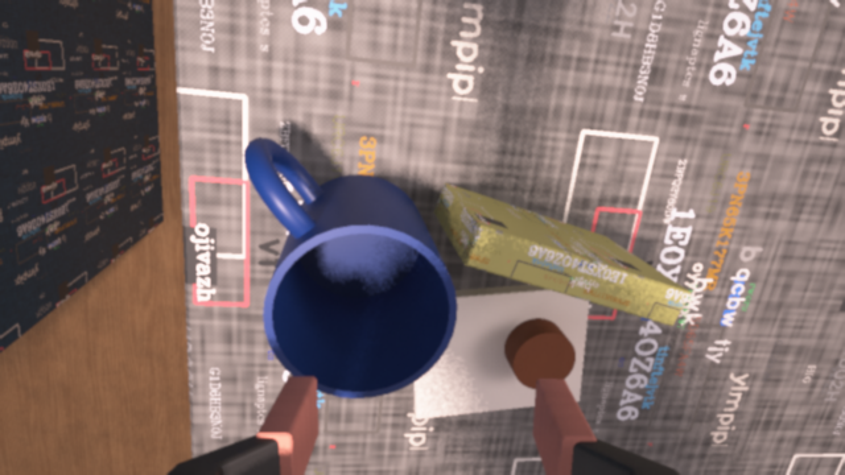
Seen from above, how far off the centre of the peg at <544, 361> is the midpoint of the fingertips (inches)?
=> 3.6
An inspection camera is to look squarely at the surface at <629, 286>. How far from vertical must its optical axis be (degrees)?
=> 0
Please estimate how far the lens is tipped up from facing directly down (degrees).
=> 20
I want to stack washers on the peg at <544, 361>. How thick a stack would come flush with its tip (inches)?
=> 0.7
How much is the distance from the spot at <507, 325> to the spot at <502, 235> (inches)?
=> 4.2
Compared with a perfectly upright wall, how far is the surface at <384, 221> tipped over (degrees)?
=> 0
